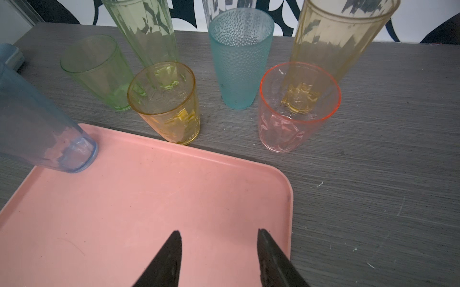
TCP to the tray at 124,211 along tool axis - 9.7 centimeters.
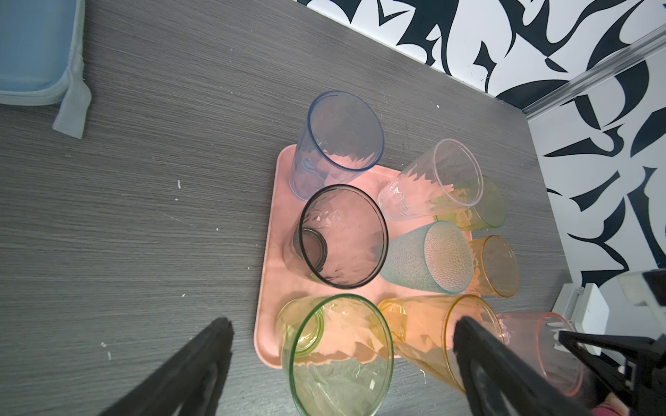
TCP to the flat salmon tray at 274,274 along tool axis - 16.3 centimeters.
